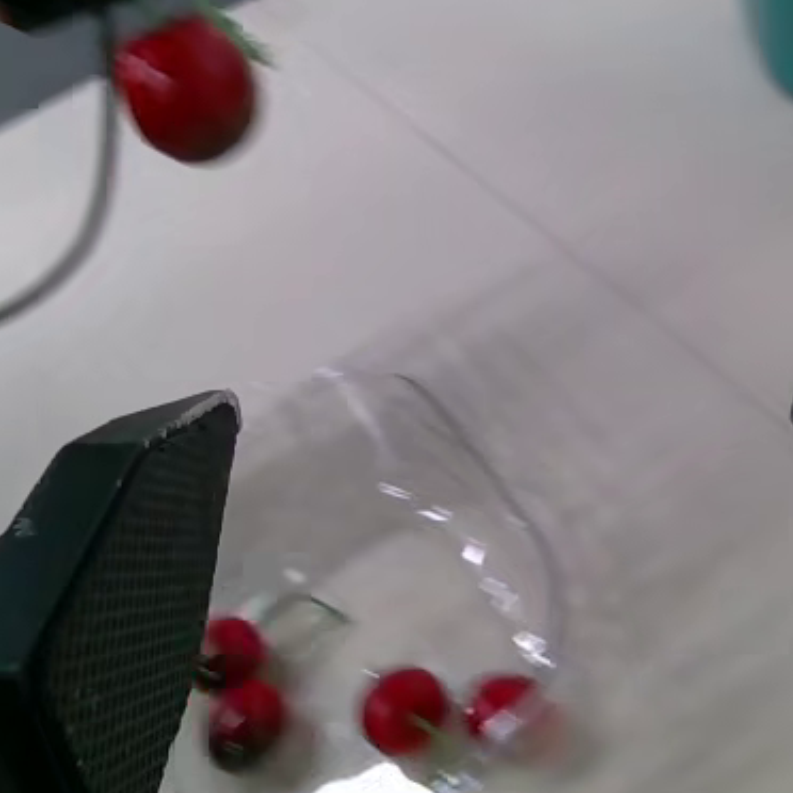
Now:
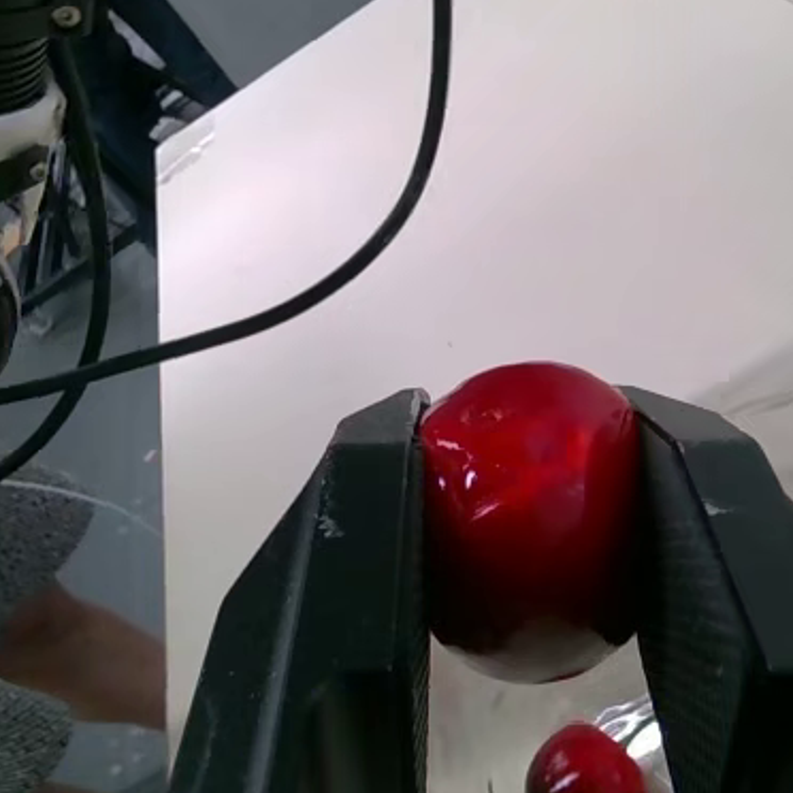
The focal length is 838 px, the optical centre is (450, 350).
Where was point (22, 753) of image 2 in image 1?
out of view
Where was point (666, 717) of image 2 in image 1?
on the gripper
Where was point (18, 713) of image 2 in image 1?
out of view
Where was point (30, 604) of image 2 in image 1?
out of view
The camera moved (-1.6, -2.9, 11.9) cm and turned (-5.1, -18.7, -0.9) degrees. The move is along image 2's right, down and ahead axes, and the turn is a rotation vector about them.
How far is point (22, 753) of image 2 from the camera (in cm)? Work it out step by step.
Match in image 1: out of view, so can't triangulate
Estimated depth: about 68.2 cm
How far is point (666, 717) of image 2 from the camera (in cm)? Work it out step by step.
Match in image 1: it moves with the camera, so can't triangulate
Estimated depth: about 7.5 cm
